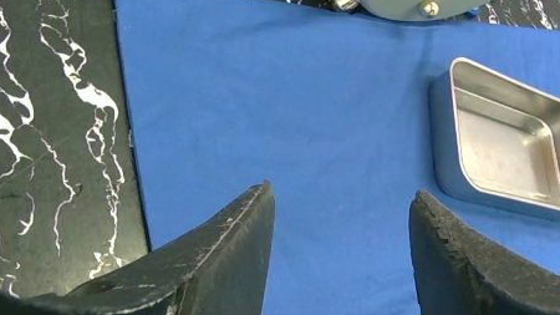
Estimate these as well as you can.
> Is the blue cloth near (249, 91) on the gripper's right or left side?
Left.
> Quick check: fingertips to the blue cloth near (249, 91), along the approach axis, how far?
8.9 in.
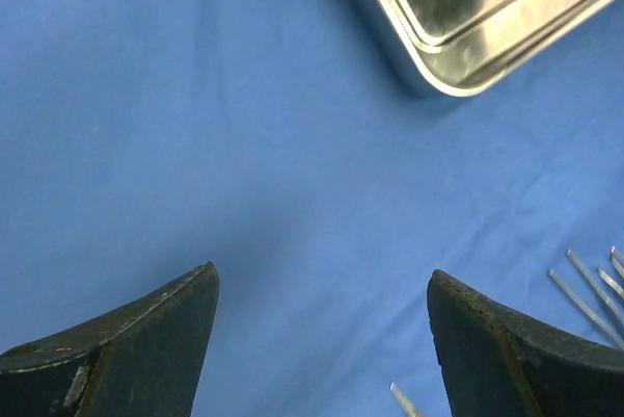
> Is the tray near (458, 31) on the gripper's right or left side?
Right.
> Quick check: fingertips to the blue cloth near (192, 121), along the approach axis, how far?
4.4 in.
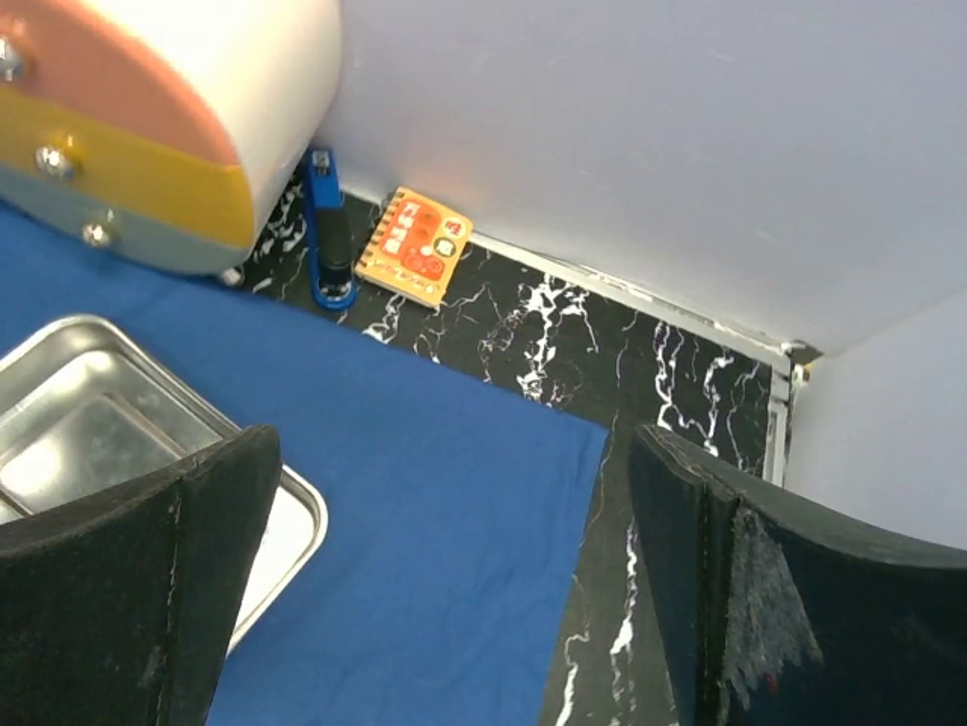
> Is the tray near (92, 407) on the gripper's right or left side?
Left.
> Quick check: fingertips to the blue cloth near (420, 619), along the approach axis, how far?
2.0 in.
